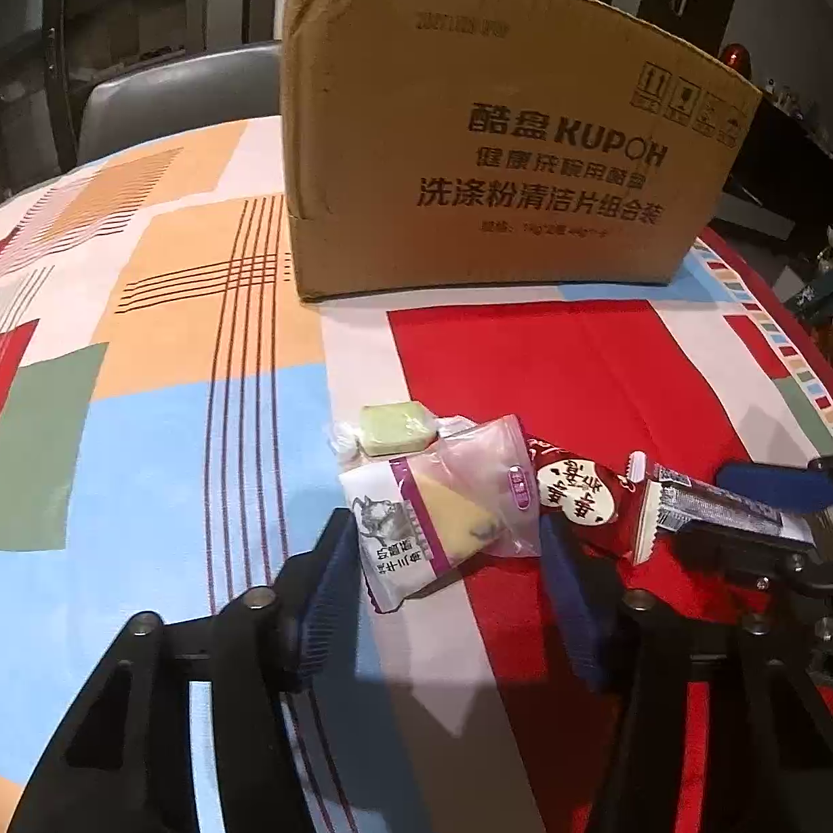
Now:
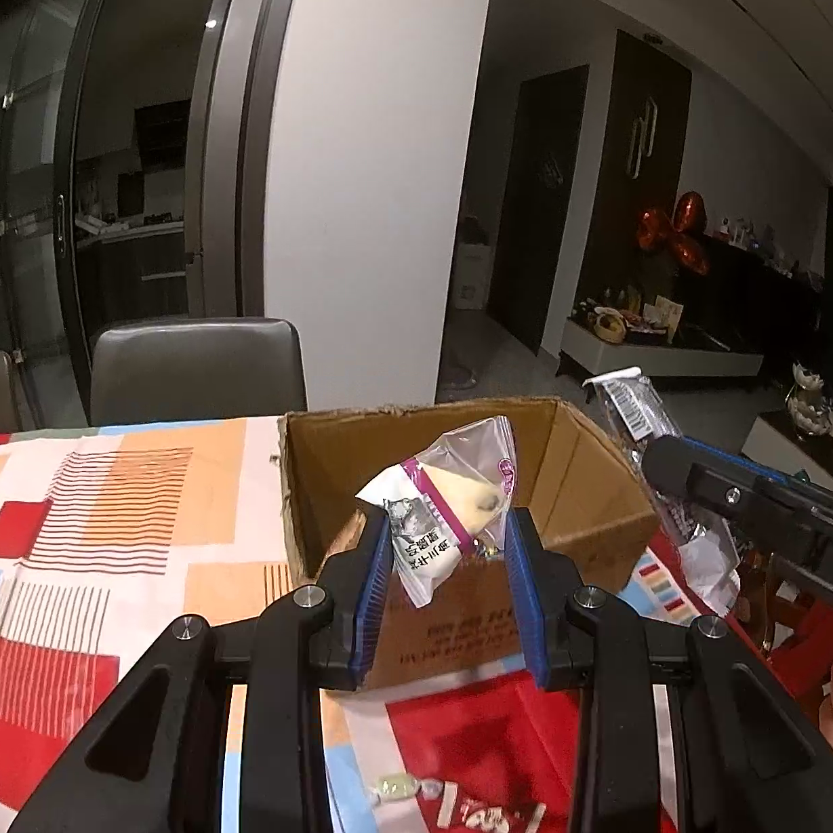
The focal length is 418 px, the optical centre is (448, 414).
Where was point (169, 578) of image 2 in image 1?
[127, 232]
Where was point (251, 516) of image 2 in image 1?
[239, 171]
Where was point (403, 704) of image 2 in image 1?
[412, 313]
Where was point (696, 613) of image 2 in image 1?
[775, 324]
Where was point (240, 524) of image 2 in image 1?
[226, 178]
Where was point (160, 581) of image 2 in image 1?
[115, 238]
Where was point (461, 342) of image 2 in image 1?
hidden
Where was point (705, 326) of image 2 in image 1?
[740, 178]
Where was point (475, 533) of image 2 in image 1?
moved
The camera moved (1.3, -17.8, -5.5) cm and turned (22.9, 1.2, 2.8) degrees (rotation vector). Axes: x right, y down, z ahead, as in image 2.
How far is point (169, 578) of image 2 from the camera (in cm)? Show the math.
Match in image 1: (127, 232)
Lens distortion: too large to triangulate
Estimated depth ≈ 29.7 cm
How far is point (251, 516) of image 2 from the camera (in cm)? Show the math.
Match in image 1: (239, 171)
Lens distortion: too large to triangulate
Estimated depth ≈ 38.4 cm
